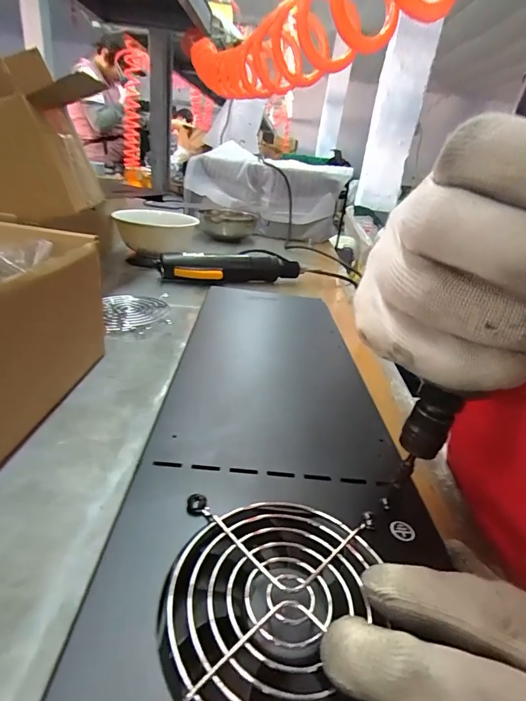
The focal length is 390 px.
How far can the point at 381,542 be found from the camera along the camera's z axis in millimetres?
176

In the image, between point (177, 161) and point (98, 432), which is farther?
point (177, 161)

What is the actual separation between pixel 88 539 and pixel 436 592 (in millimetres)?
154

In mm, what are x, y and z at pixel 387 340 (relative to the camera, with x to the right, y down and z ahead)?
(48, -4, 149)

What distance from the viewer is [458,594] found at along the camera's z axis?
0.132 m

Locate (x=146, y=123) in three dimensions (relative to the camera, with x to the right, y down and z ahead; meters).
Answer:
(-0.688, -1.343, 2.291)

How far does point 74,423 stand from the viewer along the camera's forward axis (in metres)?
0.262

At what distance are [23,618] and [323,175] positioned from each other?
2.965 feet

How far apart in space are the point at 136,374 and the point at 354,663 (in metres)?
0.264

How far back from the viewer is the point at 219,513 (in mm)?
177

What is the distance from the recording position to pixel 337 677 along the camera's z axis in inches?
4.65

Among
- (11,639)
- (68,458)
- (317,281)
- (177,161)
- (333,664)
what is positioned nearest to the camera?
(333,664)

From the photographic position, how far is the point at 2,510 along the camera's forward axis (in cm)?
19.4

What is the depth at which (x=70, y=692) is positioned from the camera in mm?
120

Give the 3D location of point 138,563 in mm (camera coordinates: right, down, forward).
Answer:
(-51, 88, 160)

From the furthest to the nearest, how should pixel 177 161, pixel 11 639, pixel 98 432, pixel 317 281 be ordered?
1. pixel 177 161
2. pixel 317 281
3. pixel 98 432
4. pixel 11 639

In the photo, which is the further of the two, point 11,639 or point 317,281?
point 317,281

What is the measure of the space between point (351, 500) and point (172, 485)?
9.0 cm

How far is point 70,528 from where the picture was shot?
19.2 centimetres

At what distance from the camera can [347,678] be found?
11.7 centimetres

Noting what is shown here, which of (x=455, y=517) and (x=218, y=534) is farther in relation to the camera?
(x=455, y=517)

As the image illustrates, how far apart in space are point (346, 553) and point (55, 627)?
120mm
